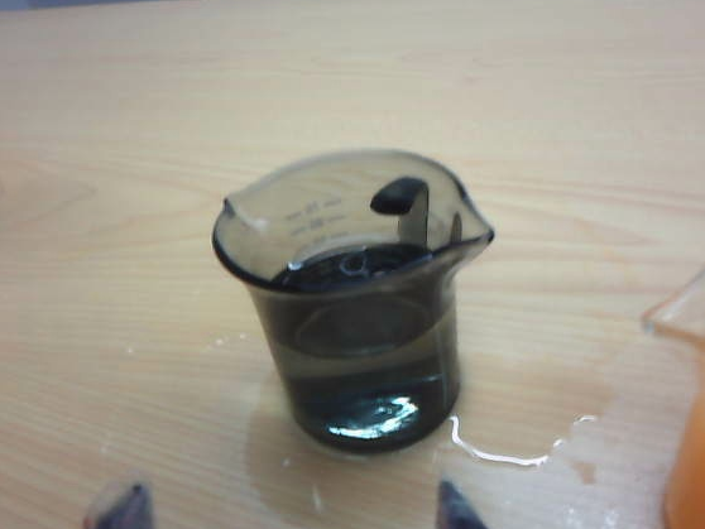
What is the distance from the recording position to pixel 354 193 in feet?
0.526

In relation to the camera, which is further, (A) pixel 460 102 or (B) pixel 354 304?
(A) pixel 460 102

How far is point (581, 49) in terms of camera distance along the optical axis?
13.79 inches

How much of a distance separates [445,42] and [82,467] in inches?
13.55

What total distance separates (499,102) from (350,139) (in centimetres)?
8.2

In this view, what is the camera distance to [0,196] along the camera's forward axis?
0.990 ft

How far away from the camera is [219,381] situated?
0.581ft

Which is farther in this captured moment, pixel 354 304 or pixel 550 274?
pixel 550 274

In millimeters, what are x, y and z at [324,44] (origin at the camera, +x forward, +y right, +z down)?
(431, -21, -164)

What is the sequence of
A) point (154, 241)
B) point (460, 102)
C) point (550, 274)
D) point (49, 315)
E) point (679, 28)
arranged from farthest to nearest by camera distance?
1. point (679, 28)
2. point (460, 102)
3. point (154, 241)
4. point (49, 315)
5. point (550, 274)

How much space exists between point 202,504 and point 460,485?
0.064 meters

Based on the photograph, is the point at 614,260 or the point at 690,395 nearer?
the point at 690,395

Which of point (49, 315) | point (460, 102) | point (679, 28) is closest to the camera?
point (49, 315)

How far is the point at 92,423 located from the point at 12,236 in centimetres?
13.9

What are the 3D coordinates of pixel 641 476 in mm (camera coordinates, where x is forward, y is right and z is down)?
(135, 68, 50)

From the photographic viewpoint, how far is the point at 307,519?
13.8cm

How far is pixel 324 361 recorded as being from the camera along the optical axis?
13.1 centimetres

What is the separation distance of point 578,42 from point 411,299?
307 mm

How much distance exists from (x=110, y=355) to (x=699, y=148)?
0.809 ft

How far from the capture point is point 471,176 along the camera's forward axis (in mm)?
252

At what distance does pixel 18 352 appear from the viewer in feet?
0.658

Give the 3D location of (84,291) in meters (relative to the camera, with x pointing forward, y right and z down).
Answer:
(0.225, -0.105, 0.010)

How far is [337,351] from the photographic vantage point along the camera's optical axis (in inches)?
5.04
